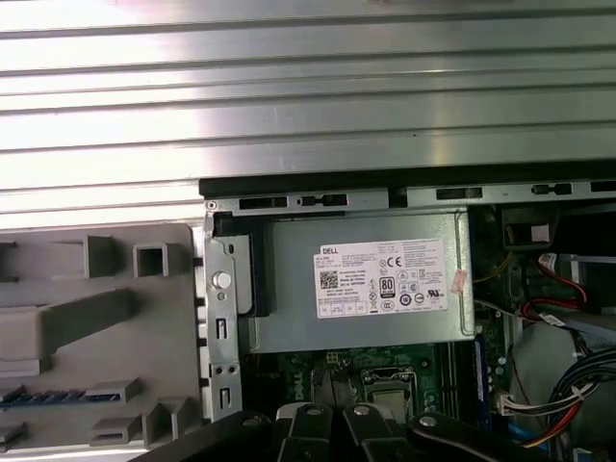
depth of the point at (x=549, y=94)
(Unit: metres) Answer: 0.39 metres.
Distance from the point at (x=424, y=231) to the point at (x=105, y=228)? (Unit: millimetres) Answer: Close to 306 millimetres.
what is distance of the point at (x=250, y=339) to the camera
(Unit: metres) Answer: Its depth is about 0.22 metres.
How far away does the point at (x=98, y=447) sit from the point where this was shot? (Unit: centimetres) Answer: Roughly 37 centimetres.
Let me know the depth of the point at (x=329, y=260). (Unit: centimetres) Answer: 22 centimetres from the camera.
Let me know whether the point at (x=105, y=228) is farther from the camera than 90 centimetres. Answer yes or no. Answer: no
